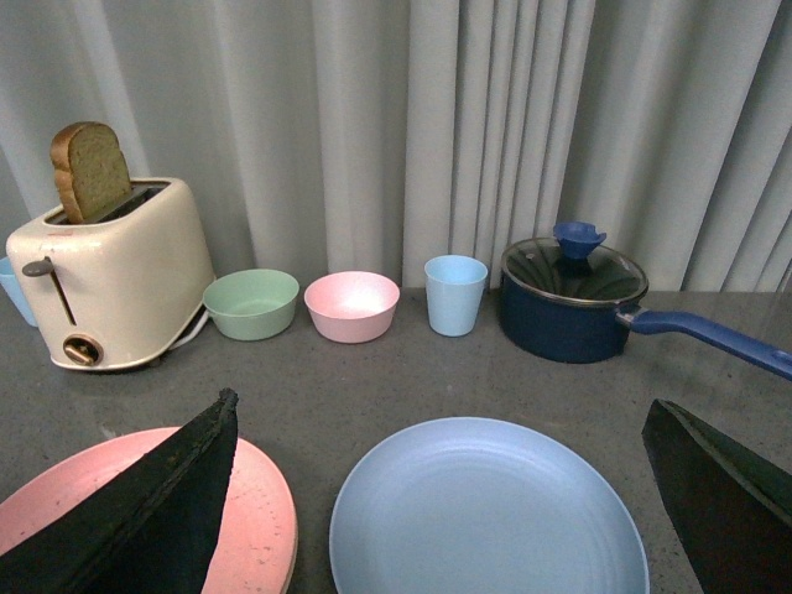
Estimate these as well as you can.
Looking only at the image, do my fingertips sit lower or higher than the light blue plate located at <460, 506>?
higher
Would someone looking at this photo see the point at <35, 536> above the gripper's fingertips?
no
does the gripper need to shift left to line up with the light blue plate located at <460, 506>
no
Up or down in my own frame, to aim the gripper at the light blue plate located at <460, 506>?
down
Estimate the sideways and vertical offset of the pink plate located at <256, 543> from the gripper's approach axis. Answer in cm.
left 11 centimeters, down 26 centimeters
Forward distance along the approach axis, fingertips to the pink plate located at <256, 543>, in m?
approx. 0.15 meters
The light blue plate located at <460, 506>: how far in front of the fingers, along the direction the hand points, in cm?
approx. 19 centimeters
